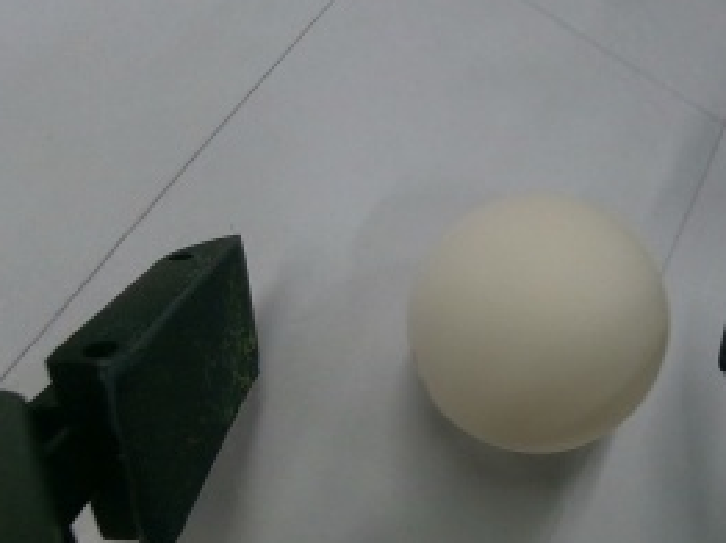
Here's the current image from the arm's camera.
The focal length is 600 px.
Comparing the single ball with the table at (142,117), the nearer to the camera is the single ball.
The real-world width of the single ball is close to 3.7 centimeters.
